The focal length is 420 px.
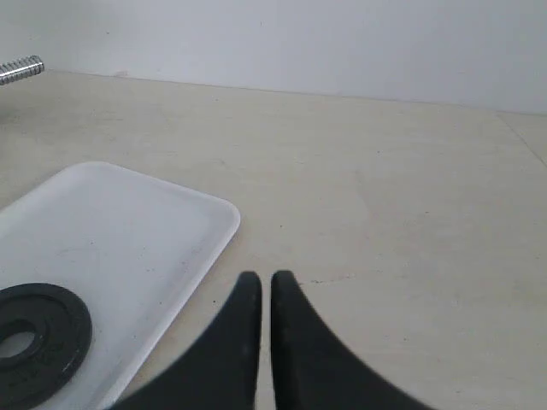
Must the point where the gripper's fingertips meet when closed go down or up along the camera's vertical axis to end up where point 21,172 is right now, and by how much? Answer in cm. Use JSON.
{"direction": "up", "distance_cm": 4.7}

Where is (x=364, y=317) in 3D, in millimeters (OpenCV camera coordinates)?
(71, 100, 326)

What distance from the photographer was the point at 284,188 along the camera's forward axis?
1.499 feet

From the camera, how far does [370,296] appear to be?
13.50 inches

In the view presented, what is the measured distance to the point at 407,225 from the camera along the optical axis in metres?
0.42

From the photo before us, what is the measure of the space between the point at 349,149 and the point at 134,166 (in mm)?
262

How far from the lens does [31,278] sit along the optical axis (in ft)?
1.08

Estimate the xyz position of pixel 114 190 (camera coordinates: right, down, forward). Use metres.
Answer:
(-0.159, 0.004, 0.427)

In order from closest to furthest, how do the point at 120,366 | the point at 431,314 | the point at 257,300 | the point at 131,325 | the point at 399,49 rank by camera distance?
the point at 257,300 < the point at 120,366 < the point at 131,325 < the point at 431,314 < the point at 399,49

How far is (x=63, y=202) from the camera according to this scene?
1.328ft

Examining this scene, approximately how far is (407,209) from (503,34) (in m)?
0.35

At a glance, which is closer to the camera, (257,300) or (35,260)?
(257,300)

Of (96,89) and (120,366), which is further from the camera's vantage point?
(96,89)

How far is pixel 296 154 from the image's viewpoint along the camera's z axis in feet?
1.70

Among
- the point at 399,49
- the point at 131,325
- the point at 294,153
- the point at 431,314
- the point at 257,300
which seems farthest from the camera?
the point at 399,49

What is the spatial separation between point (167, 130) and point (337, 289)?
12.33 inches

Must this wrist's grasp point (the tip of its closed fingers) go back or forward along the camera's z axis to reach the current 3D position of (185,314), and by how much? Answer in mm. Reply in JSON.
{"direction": "forward", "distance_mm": 194}

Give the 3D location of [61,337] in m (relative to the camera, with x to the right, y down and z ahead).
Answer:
(-0.136, 0.098, 0.275)

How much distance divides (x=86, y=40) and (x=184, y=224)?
0.41 m

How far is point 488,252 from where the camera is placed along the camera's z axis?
0.40m

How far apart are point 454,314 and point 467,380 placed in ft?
0.18

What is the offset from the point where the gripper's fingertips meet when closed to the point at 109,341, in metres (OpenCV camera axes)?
(-0.110, 0.074, 0.171)

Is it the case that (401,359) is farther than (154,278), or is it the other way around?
(154,278)

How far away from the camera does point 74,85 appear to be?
62.9 centimetres

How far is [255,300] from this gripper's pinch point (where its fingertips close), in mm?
24

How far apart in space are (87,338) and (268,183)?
0.791 ft

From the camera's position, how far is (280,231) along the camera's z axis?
0.40m
